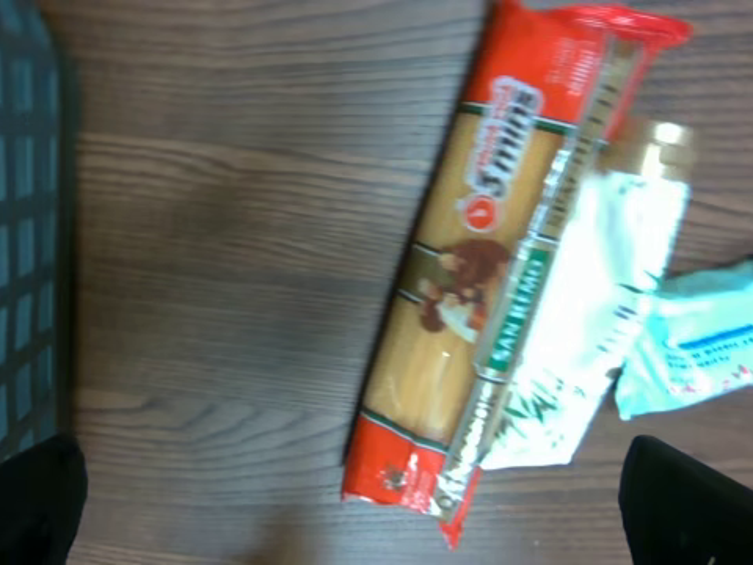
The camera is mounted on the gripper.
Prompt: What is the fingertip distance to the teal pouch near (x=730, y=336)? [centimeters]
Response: 28.9

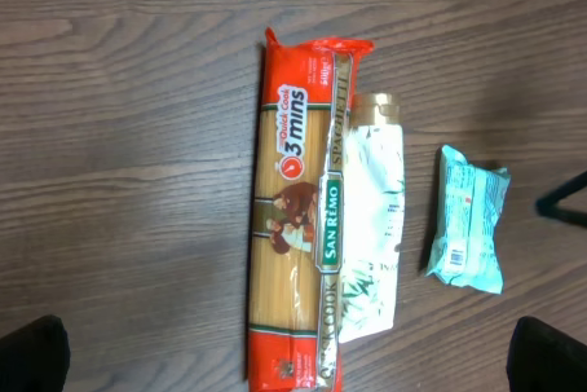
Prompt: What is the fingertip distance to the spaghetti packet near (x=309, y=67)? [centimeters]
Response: 27.3

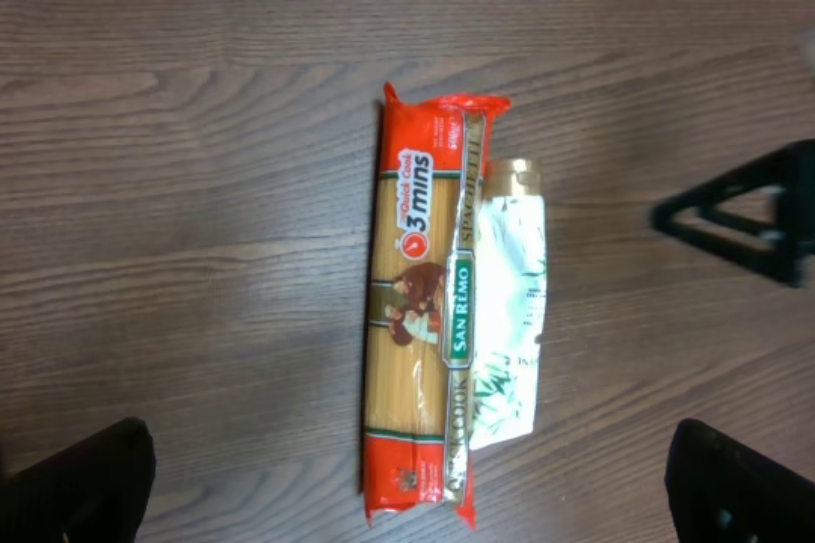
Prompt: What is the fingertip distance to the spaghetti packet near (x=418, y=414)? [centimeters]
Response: 24.9

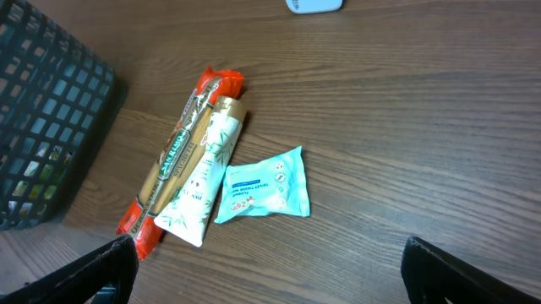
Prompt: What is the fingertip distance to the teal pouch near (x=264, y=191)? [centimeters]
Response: 24.5

